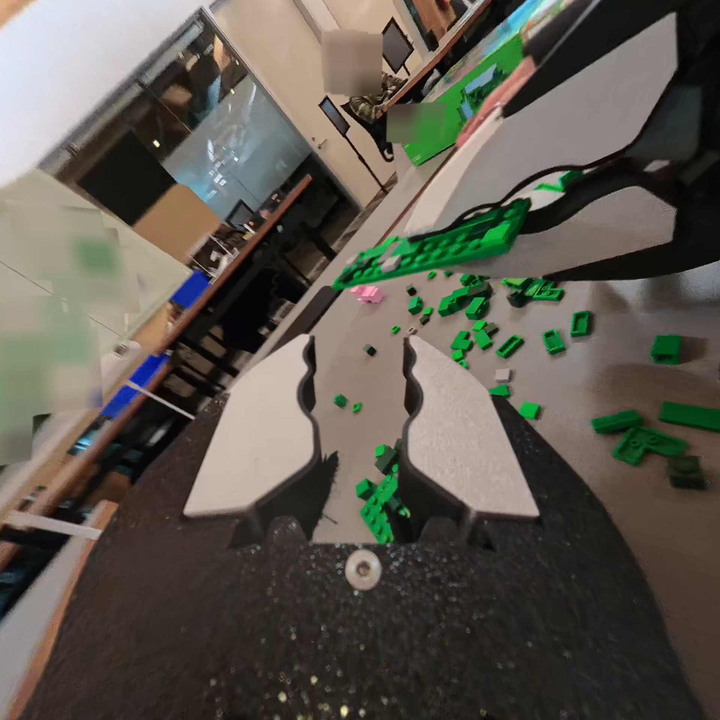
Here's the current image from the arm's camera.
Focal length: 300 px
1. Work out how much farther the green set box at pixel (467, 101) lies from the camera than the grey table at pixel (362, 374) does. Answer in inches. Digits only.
7
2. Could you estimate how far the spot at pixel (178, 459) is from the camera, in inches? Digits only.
3
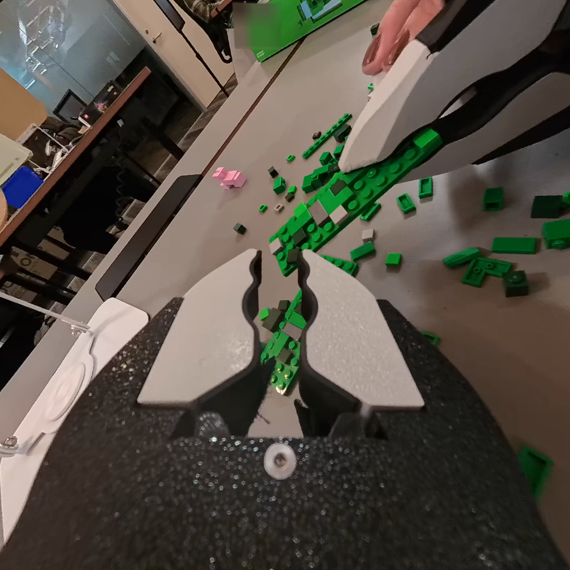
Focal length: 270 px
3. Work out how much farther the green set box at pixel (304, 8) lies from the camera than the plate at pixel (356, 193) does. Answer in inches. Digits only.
12
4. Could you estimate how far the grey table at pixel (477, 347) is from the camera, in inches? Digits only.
5
